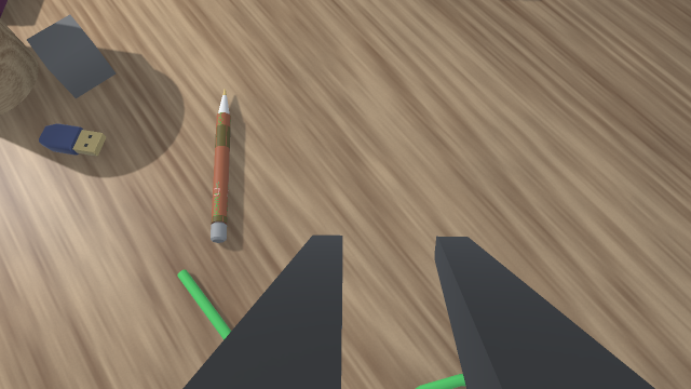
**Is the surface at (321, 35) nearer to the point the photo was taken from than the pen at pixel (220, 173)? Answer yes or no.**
no

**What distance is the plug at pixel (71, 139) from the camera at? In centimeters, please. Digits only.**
24.8

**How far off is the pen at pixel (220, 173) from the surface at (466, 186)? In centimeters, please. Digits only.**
12.3

